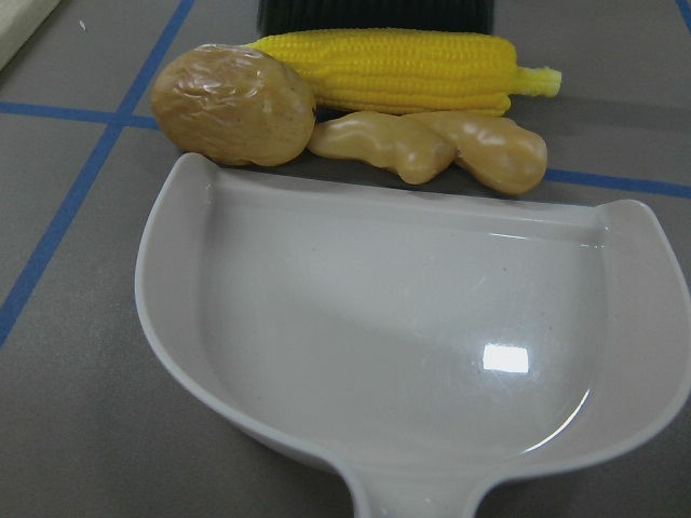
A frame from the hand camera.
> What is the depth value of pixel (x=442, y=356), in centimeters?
It's about 23 centimeters away.
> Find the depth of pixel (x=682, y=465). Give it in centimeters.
About 21 centimeters.
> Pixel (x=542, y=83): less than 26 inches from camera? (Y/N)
Y.
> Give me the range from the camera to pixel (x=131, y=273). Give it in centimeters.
I'd say 25 centimeters.
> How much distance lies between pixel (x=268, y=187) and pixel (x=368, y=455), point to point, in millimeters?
I'd say 151 millimeters.
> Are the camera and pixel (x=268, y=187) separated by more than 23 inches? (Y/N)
N.
